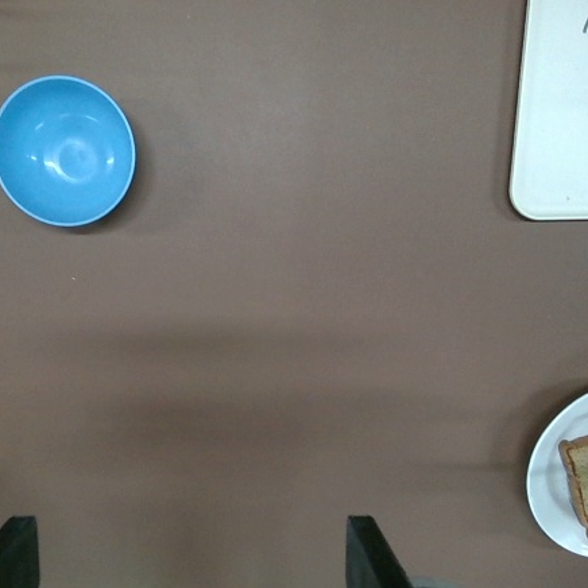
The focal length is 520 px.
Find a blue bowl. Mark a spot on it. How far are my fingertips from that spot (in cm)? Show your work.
Where the fingertips would meet: pixel (193, 527), depth ~ 16.4 cm
Blue bowl: pixel (62, 135), depth ~ 52.3 cm
Forward = object depth - fingertip depth = 52.3 - 16.4 = 35.9 cm
Right of the fingertips ~ -15.4 cm
Down from the fingertips ~ -25.7 cm
Straight-line distance = sqrt(forward**2 + right**2 + down**2) = sqrt(35.9**2 + (-15.4)**2 + (-25.7)**2) = 46.8 cm
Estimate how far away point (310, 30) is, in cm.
51.4
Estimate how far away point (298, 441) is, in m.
0.608
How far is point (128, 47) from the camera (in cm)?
51.6
